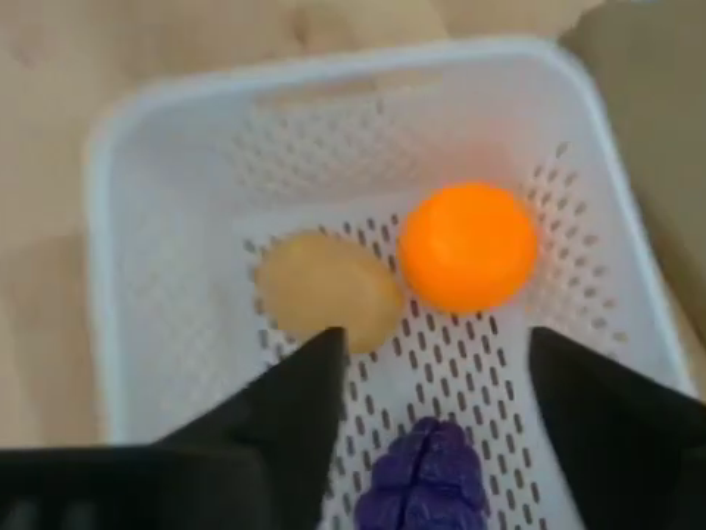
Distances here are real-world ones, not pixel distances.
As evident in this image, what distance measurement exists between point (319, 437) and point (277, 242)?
0.432 feet

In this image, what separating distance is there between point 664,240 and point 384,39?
0.541 ft

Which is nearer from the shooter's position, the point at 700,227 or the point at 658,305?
the point at 658,305

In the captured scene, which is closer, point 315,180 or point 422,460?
point 422,460

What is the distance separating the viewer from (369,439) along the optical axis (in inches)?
7.52

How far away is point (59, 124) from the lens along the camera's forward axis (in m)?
0.22

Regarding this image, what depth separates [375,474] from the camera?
159 millimetres

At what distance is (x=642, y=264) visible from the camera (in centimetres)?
13.6

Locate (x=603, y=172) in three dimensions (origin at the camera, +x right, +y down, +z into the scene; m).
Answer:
(0.079, -0.029, 0.143)

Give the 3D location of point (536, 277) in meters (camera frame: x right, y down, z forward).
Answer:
(0.076, 0.005, 0.190)

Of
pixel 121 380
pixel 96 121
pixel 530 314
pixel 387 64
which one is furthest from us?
pixel 96 121

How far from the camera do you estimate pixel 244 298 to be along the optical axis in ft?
0.66

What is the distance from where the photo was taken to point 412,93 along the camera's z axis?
0.16m

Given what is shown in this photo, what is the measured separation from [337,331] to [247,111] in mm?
81

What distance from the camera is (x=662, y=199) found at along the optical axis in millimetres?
204

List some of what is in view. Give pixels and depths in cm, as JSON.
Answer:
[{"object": "brown slab", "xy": [703, 162], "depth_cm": 20.5}, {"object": "wooden table", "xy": [13, 147], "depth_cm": 22.2}, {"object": "white tupperware", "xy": [146, 308], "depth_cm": 13.8}, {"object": "bright orange ball", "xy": [468, 246], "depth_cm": 16.6}]

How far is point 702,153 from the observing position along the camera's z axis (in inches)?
8.08

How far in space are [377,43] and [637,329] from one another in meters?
0.18
